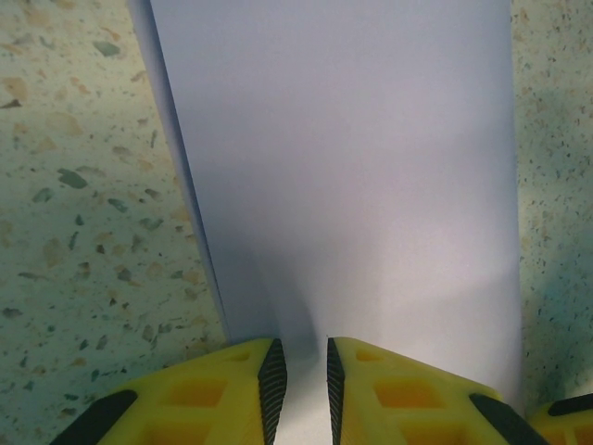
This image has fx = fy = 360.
Tell me the distance from the camera to the spot at (283, 318). Roughly is fine. Don't use digits.
nine centimetres
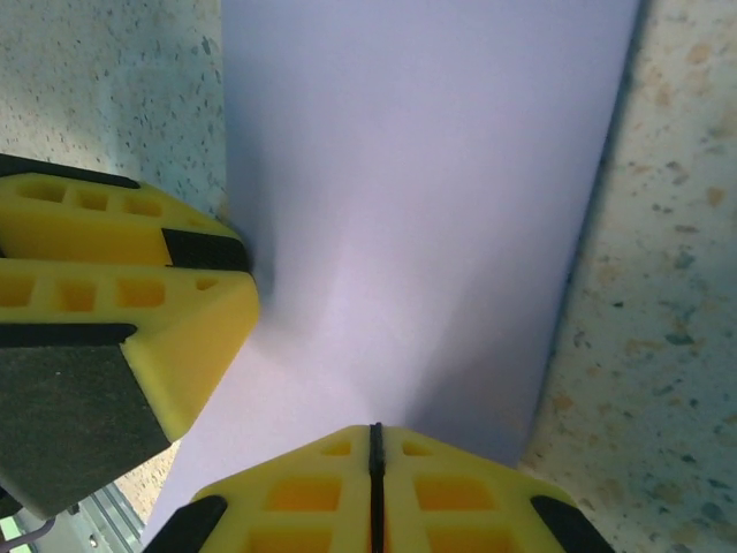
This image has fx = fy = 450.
Tell me the distance from the camera to the spot at (374, 279). Roughly is fine. Don't use digits.
ten centimetres
